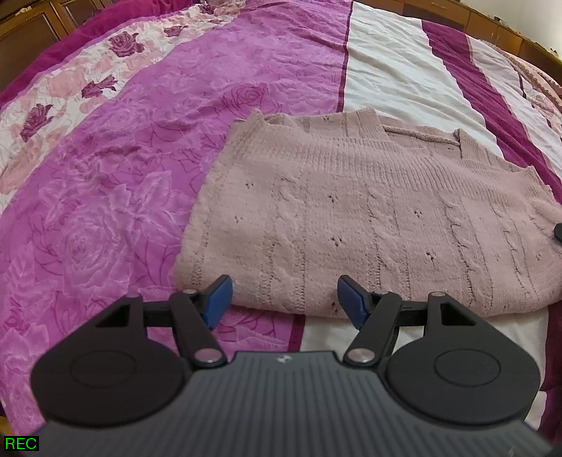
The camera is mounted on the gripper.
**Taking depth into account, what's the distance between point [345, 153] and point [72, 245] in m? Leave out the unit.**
0.310

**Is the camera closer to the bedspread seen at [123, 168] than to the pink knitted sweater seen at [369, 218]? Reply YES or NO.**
NO.

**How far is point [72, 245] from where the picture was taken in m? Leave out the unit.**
0.198

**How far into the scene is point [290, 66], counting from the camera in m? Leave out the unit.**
0.448

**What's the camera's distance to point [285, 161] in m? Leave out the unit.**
0.260

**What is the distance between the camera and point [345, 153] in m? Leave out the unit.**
0.282

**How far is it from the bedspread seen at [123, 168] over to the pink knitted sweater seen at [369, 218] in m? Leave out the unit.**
0.274

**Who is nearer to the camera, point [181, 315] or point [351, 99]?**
point [181, 315]

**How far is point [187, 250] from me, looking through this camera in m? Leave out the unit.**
0.172

